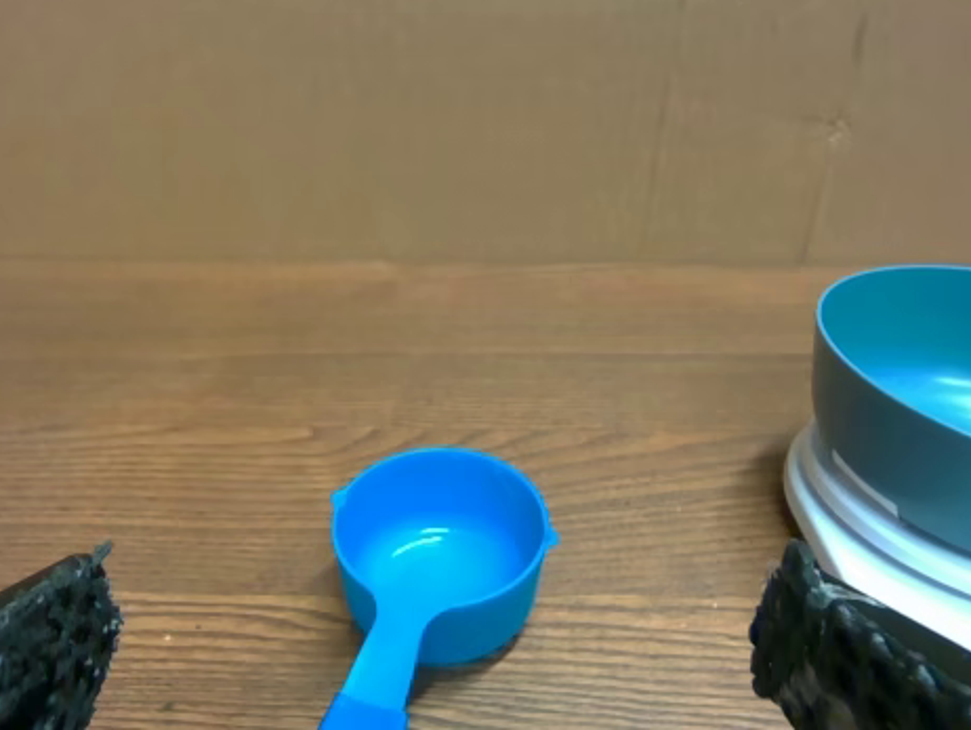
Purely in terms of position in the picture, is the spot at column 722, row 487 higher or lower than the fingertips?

The spot at column 722, row 487 is higher in the picture.

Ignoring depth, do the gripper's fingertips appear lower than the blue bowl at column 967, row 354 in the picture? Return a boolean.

True.

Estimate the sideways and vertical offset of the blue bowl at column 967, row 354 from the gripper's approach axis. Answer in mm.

The alignment correction needed for the blue bowl at column 967, row 354 in the end effector's frame is 267mm to the right and 82mm down.

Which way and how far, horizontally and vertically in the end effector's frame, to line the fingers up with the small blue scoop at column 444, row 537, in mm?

The in-plane displacement from the gripper axis to the small blue scoop at column 444, row 537 amounts to 2mm to the left and 143mm down.

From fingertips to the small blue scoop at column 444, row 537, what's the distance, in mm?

227mm away.

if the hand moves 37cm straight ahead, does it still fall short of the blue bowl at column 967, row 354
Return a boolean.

false

